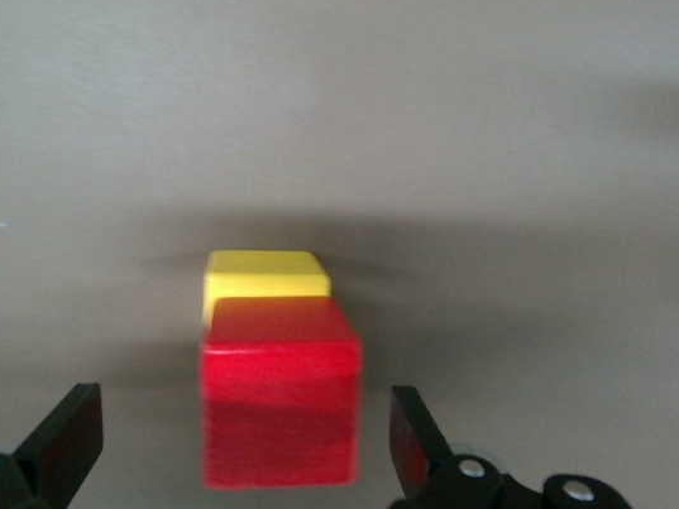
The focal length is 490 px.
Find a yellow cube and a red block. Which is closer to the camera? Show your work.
Yellow cube: at (237, 272), depth ≈ 20.3 cm
Red block: at (281, 358), depth ≈ 15.1 cm
Compare the depths: 15.1 < 20.3
Closer to the camera: red block
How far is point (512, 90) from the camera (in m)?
0.241
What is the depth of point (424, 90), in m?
0.238
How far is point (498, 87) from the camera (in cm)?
24.0
